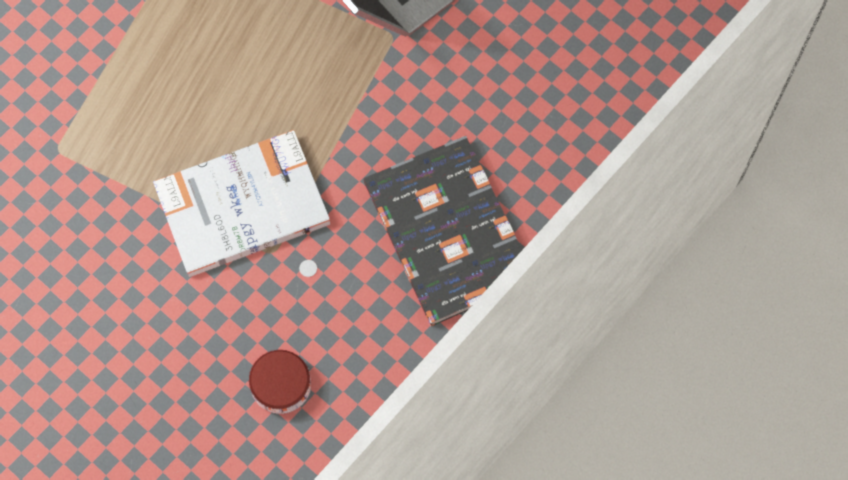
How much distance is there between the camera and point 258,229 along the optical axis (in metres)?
2.52

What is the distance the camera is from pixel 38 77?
2626 millimetres

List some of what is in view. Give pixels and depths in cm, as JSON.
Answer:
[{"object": "can", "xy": [280, 381], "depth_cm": 244.0}]

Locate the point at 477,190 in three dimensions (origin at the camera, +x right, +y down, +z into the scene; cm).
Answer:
(7.7, -7.1, 254.5)

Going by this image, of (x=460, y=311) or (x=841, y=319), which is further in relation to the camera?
(x=841, y=319)

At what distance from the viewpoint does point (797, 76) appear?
136.36 inches

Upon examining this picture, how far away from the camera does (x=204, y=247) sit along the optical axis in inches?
98.97

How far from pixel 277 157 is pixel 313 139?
67 millimetres

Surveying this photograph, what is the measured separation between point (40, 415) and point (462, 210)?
660 mm

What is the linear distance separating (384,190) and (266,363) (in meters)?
0.31

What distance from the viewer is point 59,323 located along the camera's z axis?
2504mm

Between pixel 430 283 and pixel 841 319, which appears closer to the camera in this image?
pixel 430 283

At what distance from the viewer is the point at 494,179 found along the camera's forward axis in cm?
257.2

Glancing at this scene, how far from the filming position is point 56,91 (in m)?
2.62

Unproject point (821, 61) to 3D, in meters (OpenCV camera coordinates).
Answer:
(0.781, -0.351, 3.474)

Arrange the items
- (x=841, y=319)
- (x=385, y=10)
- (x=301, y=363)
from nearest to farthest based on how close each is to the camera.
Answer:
1. (x=301, y=363)
2. (x=385, y=10)
3. (x=841, y=319)

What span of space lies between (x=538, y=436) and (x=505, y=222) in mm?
810

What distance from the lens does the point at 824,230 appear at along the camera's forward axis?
336.1 cm
